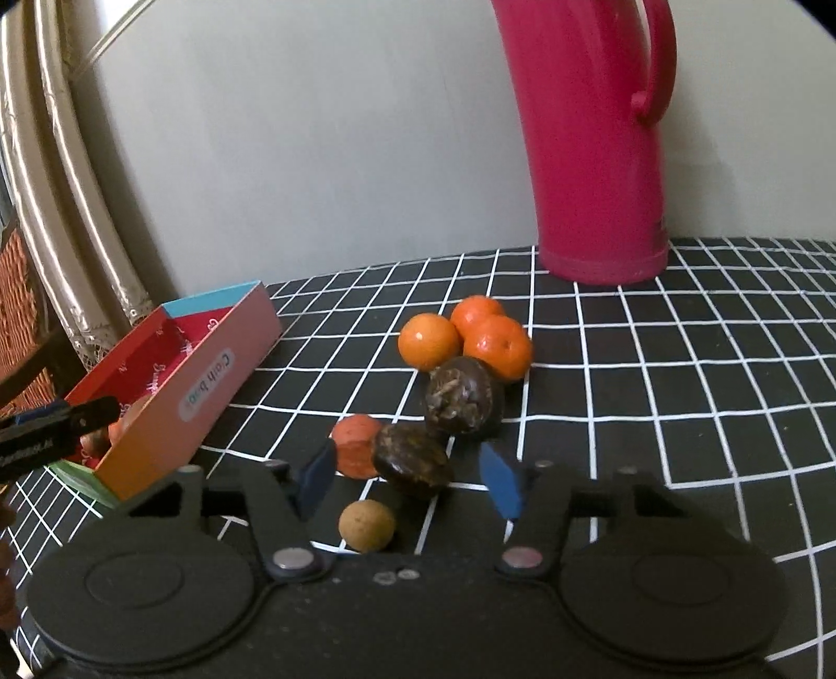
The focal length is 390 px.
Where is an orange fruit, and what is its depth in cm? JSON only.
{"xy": [428, 340], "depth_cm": 24.9}
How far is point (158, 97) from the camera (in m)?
0.415
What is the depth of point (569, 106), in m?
0.230
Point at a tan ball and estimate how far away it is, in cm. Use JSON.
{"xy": [367, 522], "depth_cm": 15.7}
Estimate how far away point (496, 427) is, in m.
0.204
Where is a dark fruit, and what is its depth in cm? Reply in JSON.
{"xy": [407, 458], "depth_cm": 16.8}
